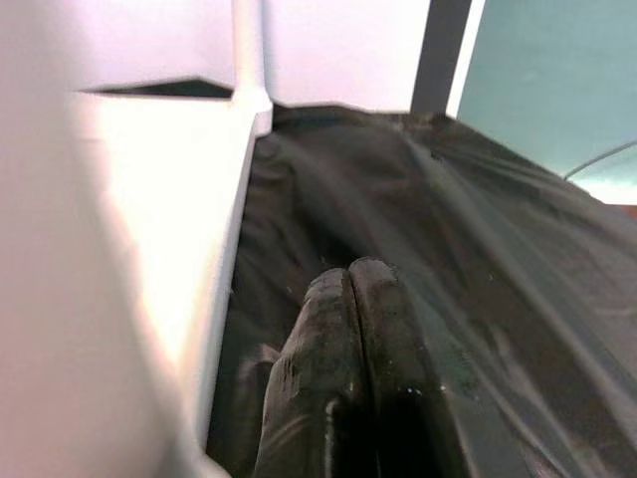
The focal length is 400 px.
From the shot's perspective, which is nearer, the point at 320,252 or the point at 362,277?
the point at 362,277

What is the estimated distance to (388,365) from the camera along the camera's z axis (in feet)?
0.198

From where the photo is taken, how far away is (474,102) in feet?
2.308

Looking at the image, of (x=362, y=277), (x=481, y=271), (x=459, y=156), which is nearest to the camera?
(x=362, y=277)

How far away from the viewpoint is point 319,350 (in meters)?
0.064

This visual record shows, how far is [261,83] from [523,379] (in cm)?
46.0

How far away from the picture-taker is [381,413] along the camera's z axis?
0.060m

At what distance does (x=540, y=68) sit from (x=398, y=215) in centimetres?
59.2

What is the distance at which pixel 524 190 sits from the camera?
0.333m

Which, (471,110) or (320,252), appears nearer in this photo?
(320,252)

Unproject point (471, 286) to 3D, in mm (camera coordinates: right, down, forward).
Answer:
(82, 29, 215)

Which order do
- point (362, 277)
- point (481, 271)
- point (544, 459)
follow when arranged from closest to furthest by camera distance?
point (362, 277) < point (544, 459) < point (481, 271)

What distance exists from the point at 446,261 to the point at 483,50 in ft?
1.886

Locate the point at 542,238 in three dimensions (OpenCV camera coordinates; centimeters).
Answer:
(15.8, 0.4, 28.2)

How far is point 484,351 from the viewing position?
17.4 centimetres

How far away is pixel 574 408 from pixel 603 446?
0.56 inches

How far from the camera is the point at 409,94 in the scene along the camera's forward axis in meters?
0.675

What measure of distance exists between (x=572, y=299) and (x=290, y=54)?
20.83 inches

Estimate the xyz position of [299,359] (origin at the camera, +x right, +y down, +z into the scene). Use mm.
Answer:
(-3, 20, 63)

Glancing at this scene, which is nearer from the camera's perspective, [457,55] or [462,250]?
[462,250]

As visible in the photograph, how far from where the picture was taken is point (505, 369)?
16.6 centimetres

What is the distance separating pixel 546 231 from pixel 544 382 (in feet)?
0.520

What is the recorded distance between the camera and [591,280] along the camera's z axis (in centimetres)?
24.5
